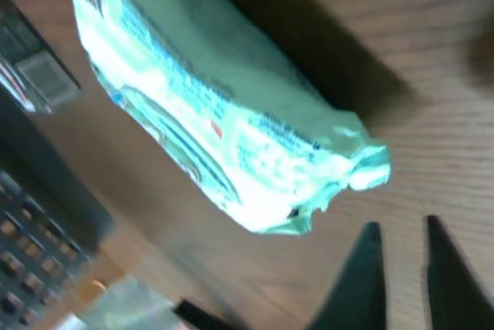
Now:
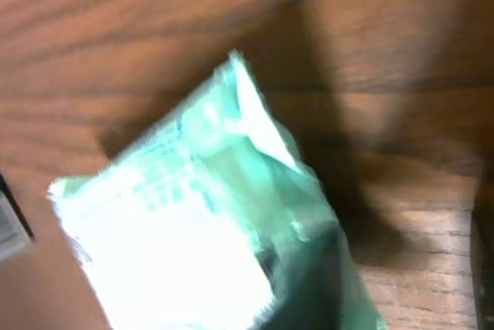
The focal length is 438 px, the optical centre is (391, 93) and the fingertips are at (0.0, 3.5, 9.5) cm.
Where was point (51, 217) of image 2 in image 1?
[85, 65]
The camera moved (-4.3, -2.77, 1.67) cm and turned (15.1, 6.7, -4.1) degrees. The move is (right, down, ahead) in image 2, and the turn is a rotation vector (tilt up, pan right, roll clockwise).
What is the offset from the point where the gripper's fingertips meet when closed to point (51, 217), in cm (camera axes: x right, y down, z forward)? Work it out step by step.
In image 1: (85, 65)
Lens distortion: small
Corrected for the turn = (85, 65) rotated by (-15.1, -6.7, 4.1) degrees = (-4, 158)
Parallax in y = 158 - 217 = -59 px
Pixels from centre = 158 - 93 = 65 px
Depth = (focal length * move down - pixels from centre * move ahead) / parallax = (438 * (-2.77) - 65 * 1.67) / (-59) = (-1213.26 - 108.55) / (-59) = -1321.81 / (-59) = 22.4 cm
Right of the camera ≈ -17.6 cm
Down from the camera ≈ 6.4 cm
Offset = (right, down, depth) - fingertips = (-17.6, 6.4, 22.4) - (0.0, 3.5, 9.5) = (-17.6, 2.9, 12.9) cm
Between the fingers? no
